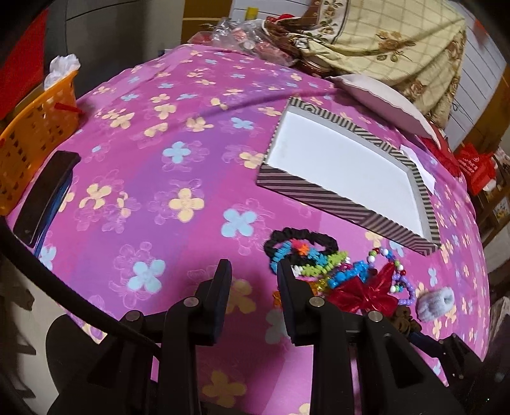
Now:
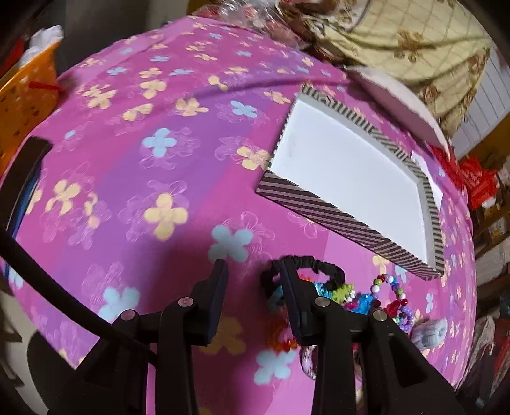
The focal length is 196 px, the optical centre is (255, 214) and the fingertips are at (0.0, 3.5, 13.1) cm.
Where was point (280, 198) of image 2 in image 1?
[276, 186]
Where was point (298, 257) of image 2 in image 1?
[294, 229]
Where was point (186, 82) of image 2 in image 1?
[192, 104]
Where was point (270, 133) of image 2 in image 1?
[265, 140]
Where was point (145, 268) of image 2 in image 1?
[170, 244]
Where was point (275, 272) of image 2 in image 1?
[277, 241]
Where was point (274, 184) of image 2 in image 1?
[269, 174]
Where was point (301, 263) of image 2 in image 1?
[297, 234]
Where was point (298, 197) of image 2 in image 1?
[290, 182]
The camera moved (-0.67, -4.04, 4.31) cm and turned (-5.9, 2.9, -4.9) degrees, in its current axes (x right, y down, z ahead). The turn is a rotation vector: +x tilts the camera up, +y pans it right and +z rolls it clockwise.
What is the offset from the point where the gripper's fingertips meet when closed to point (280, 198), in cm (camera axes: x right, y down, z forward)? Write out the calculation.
Match in image 1: (276, 186)
Lens distortion: small
Without the rotation = (276, 186) rotated by (5.9, -2.9, 4.9) degrees = (270, 167)
Disparity in y = 167 - 198 = -31 px
Pixels from centre = 167 - 214 = -47 px
Depth = (focal length * move down - pixels from centre * move ahead) / disparity = (196 * (-4.04) - (-47) * 4.31) / (-31) = (-791.84 - (-202.57)) / (-31) = -589.27 / (-31) = 19.0 cm
Right of the camera = (x - centre x) * depth / focal length = (280 - 255) * 19.0 / 196 = 2.4 cm
Down from the camera = (y - centre y) * depth / focal length = (198 - 214) * 19.0 / 196 = -1.6 cm
Offset = (right, down, depth) - fingertips = (2.4, -1.6, 19.0) - (0.0, 3.5, 13.1) = (2.4, -5.1, 5.9) cm
Between the fingers? no
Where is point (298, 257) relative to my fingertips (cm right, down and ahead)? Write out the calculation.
Match in image 1: (294, 229)
Lens distortion: small
Without the rotation = (294, 229) rotated by (5.9, -2.9, 4.9) degrees = (283, 212)
Disparity in y = 212 - 257 = -45 px
Pixels from centre = 212 - 214 = -2 px
Depth = (focal length * move down - pixels from centre * move ahead) / disparity = (196 * (-4.04) - (-2) * 4.31) / (-45) = (-791.84 - (-8.62)) / (-45) = -783.22 / (-45) = 17.4 cm
Right of the camera = (x - centre x) * depth / focal length = (298 - 255) * 17.4 / 196 = 3.8 cm
Down from the camera = (y - centre y) * depth / focal length = (257 - 214) * 17.4 / 196 = 3.8 cm
Offset = (right, down, depth) - fingertips = (3.8, 3.8, 17.4) - (0.0, 3.5, 13.1) = (3.8, 0.3, 4.3) cm
Between the fingers? no
